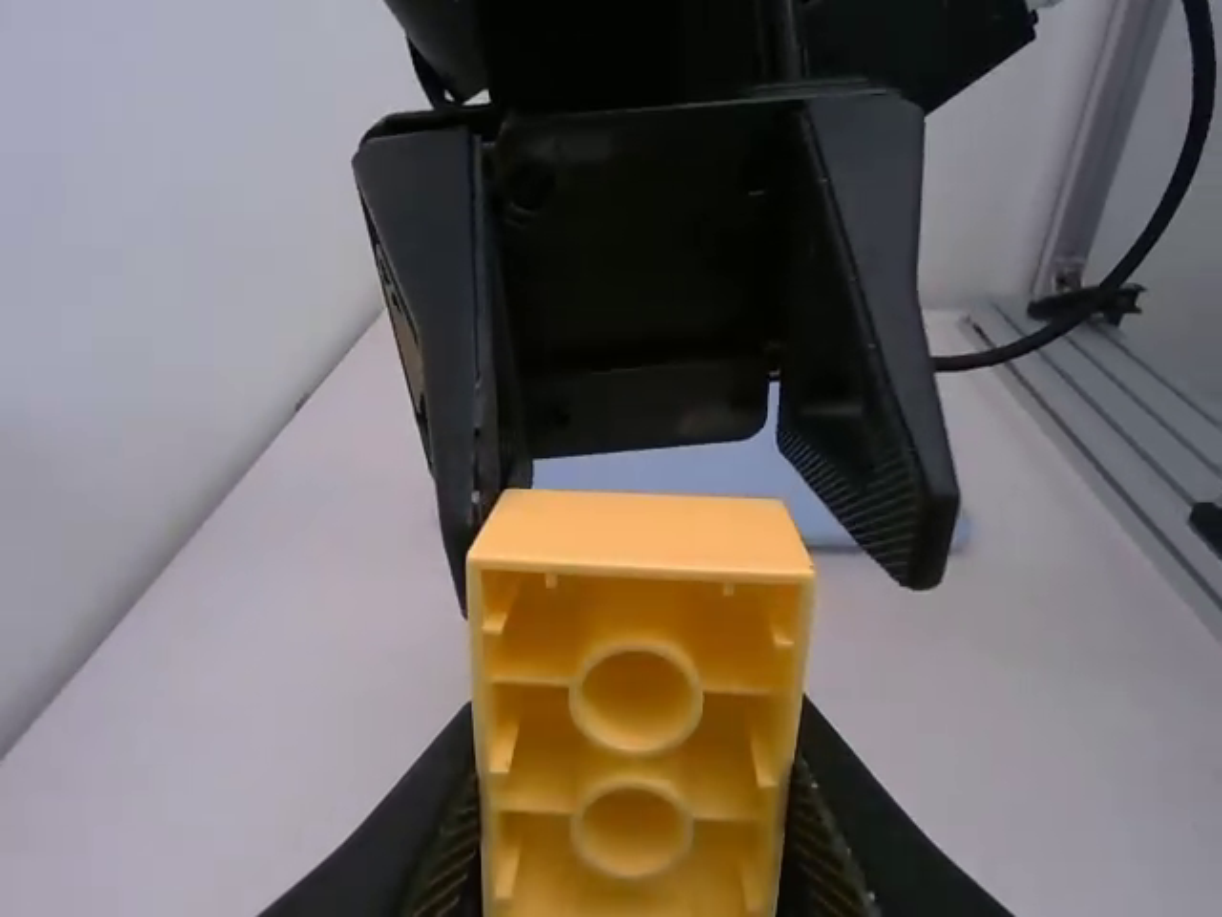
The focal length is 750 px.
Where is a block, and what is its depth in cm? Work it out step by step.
Pixel: (642, 619)
Edge pixels: (474, 703), (799, 703)
Size in the image = 799 − 474 = 325 px
Physical size ≈ 3.2 cm
Distance = focal length × physical size ÷ size in the image = 750 × 3.2 ÷ 325 = 7.4 cm
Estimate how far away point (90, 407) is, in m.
0.460
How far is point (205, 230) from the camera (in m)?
0.563
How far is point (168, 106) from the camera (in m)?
0.519
